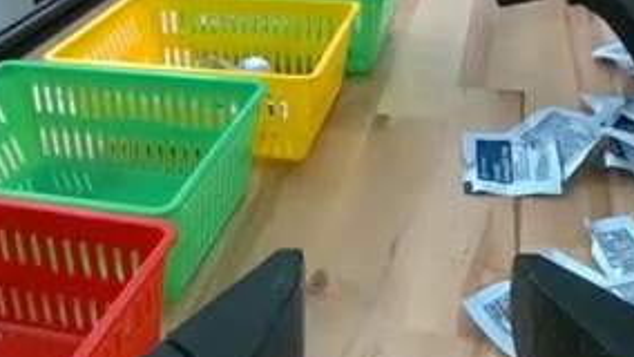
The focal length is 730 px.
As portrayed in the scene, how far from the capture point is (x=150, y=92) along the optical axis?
1.212ft

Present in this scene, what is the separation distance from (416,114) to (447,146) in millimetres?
41

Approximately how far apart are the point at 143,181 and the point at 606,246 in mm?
232

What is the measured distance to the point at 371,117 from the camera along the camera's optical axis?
0.437 meters

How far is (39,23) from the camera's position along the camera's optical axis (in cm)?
56.2

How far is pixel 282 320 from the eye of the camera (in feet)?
0.272

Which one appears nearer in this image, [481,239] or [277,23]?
[481,239]

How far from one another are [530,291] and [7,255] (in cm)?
23.8

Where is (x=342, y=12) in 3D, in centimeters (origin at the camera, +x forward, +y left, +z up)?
(44.9, -1.6, 10.4)

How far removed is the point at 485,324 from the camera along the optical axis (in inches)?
11.10

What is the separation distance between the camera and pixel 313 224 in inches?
13.74

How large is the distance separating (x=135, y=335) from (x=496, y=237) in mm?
171

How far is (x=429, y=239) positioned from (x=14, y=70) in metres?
0.231

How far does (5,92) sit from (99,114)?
4.9 centimetres

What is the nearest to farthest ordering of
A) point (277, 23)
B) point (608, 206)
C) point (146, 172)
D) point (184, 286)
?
point (184, 286) < point (608, 206) < point (146, 172) < point (277, 23)

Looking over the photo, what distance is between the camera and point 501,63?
1.617ft

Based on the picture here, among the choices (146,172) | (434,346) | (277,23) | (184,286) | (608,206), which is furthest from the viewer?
(277,23)

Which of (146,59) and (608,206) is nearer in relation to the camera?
(608,206)

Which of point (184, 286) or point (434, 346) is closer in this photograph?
point (434, 346)

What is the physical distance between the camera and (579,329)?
0.081 m

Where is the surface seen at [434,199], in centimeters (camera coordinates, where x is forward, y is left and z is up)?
(36.2, -5.9, -1.0)

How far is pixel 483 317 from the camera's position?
11.24 inches

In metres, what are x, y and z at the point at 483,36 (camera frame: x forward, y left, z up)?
(0.532, -0.124, 0.106)
